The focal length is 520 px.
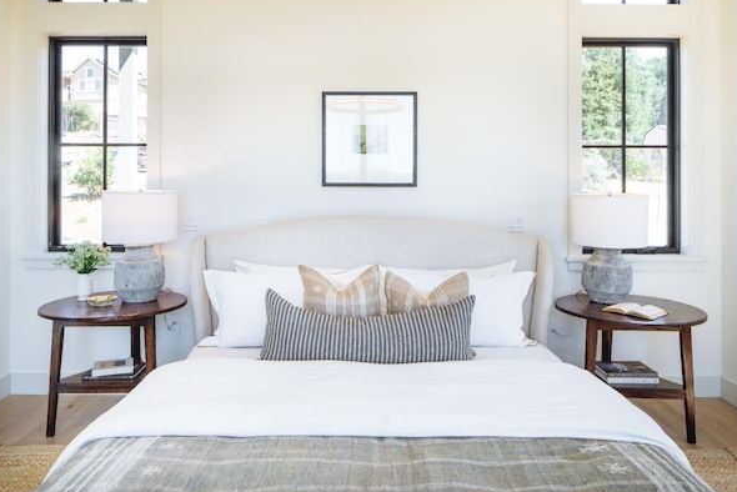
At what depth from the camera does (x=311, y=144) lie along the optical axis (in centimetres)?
326

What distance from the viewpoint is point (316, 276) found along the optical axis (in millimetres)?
2531

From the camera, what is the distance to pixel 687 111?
10.9 ft

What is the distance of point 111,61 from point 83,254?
1.36 metres

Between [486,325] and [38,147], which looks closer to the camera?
[486,325]

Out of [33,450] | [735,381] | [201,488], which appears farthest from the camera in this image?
[735,381]

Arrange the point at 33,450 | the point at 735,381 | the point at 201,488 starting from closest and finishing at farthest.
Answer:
the point at 201,488
the point at 33,450
the point at 735,381

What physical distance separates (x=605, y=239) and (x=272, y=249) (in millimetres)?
1862

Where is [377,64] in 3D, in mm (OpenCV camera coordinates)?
(59, -1134, 3257)

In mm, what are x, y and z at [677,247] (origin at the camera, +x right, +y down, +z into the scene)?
(2021, 13, 3403)

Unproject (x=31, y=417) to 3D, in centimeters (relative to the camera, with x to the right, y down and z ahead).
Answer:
(-195, 99, 299)

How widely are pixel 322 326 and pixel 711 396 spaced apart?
2727 millimetres

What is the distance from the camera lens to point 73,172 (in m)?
3.41

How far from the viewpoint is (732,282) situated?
324cm

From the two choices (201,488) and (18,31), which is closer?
(201,488)

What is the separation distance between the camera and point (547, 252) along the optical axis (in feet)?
9.81

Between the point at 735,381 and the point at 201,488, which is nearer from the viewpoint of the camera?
the point at 201,488

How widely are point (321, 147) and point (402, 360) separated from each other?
1.60 metres

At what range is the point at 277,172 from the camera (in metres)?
3.27

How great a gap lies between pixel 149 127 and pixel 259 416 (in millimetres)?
2375

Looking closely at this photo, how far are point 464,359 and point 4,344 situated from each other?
2.91 meters

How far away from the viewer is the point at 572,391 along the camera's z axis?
177 cm

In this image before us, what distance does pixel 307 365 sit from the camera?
205cm
